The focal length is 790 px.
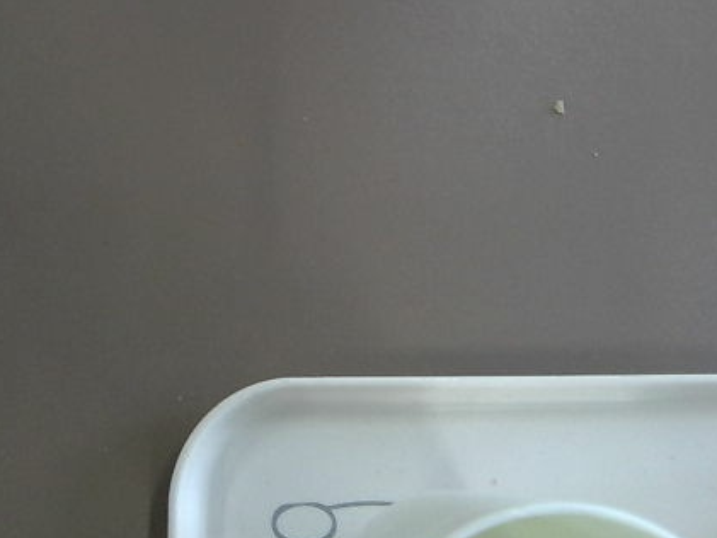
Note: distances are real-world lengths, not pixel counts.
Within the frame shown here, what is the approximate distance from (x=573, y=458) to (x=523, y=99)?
0.379ft

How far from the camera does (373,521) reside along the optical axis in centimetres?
23.3

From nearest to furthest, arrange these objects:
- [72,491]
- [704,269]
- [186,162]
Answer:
1. [72,491]
2. [186,162]
3. [704,269]

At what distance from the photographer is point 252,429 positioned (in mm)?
231

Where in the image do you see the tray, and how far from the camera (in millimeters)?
[240, 462], 231 millimeters

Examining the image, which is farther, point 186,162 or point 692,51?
point 692,51

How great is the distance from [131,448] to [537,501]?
12.2cm

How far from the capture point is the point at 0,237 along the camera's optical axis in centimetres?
23.1

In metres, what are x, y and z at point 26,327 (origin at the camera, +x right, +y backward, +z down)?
(-0.099, -0.228, 0.018)

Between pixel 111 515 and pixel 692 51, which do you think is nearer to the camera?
pixel 111 515

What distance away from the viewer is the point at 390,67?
0.260 m

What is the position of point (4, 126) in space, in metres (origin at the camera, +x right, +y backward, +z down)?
(-0.109, -0.237, -0.044)

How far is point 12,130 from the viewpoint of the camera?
0.237 metres

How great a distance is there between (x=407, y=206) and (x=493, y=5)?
0.076m

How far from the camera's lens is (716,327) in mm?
264

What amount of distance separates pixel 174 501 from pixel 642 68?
0.205m

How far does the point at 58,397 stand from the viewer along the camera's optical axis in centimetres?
22.7

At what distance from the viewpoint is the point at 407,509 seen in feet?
0.769
